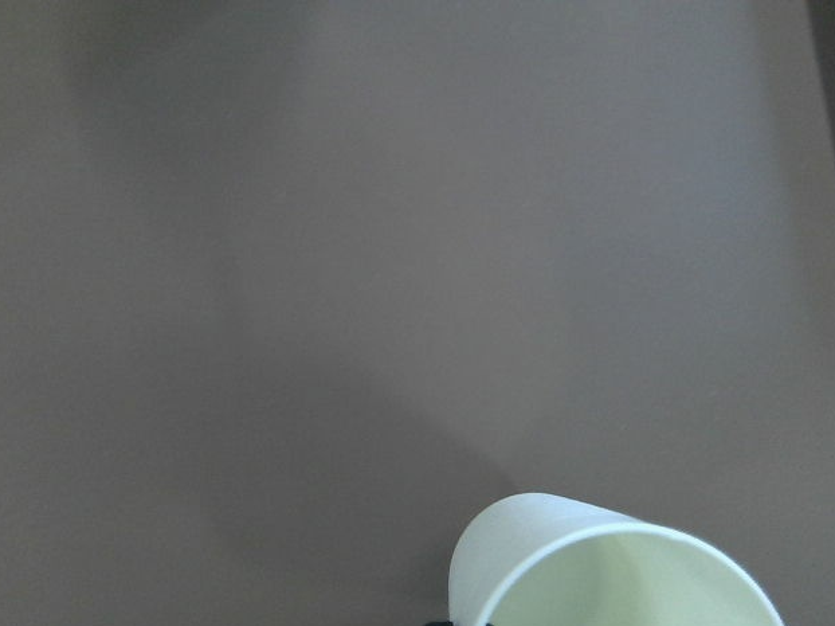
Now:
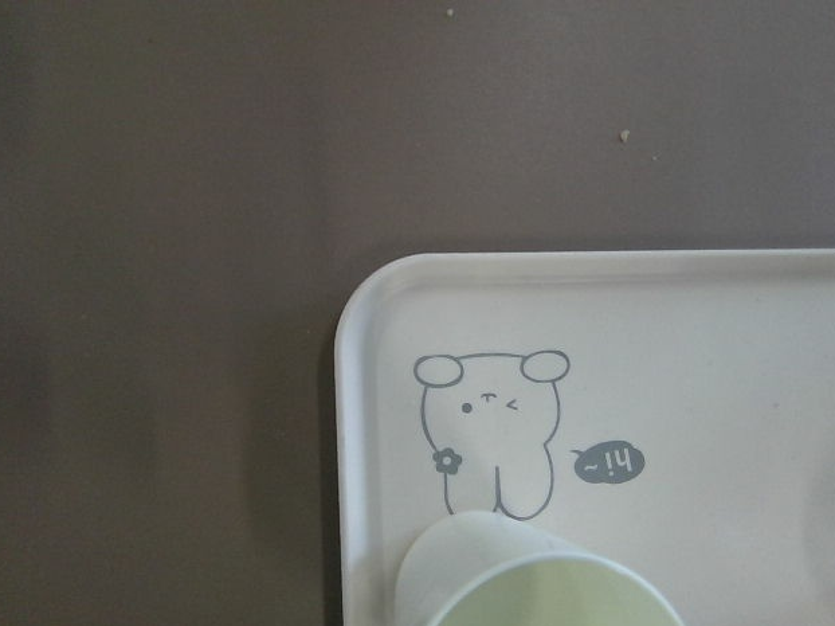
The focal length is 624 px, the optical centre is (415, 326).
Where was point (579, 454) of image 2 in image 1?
out of view
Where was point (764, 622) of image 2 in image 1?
out of view
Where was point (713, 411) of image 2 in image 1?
out of view
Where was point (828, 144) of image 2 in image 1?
out of view
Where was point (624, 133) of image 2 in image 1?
out of view
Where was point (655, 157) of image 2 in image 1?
out of view
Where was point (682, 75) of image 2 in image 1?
out of view
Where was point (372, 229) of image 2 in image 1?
out of view
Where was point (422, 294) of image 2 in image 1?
out of view
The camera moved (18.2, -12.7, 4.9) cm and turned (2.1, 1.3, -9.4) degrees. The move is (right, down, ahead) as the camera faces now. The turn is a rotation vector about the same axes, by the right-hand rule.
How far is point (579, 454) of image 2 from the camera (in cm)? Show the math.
In image 1: out of view, so can't triangulate
Estimated depth ≈ 23.8 cm
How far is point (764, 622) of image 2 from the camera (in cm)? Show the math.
In image 1: out of view, so can't triangulate
Estimated depth ≈ 24.6 cm
